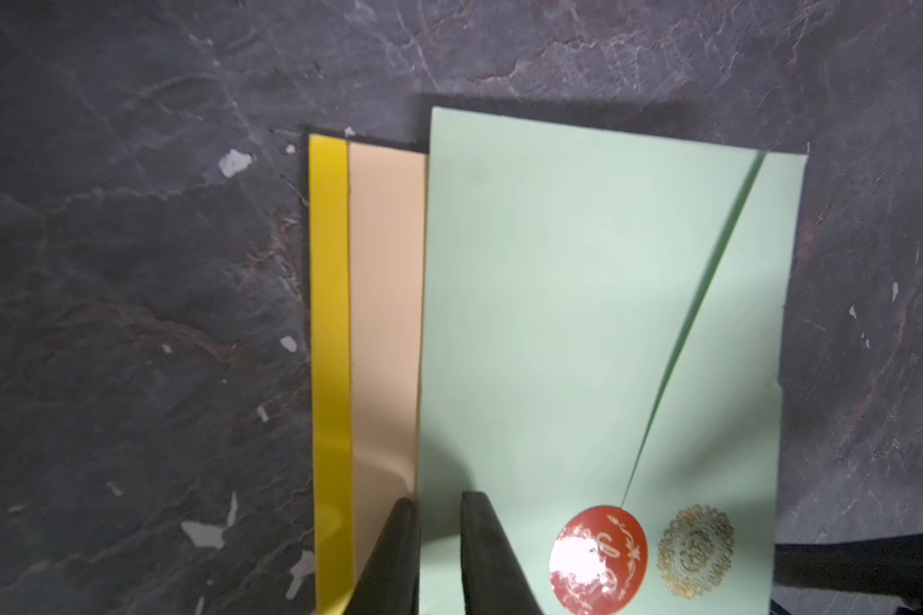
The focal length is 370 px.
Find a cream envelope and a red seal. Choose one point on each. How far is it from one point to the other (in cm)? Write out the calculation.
Cream envelope: pixel (386, 311), depth ≈ 8.9 cm
Red seal: pixel (596, 560), depth ≈ 10.3 cm
Gap in the image plane ≈ 8.7 cm
Depth gap = 10.3 - 8.9 = 1.4 cm
Distance = √(gap in the image plane² + depth gap²) = √(8.7² + 1.4²) = 8.8 cm
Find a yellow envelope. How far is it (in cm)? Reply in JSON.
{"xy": [330, 338], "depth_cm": 8.5}
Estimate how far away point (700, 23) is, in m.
0.128
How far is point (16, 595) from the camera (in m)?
0.068
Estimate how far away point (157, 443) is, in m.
0.075
